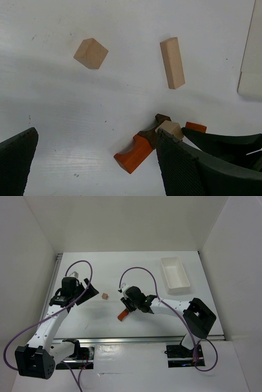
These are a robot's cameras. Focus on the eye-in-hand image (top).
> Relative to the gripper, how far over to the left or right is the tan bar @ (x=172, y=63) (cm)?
12.7 cm to the right.
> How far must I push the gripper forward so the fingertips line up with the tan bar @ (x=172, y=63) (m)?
0.210 m.
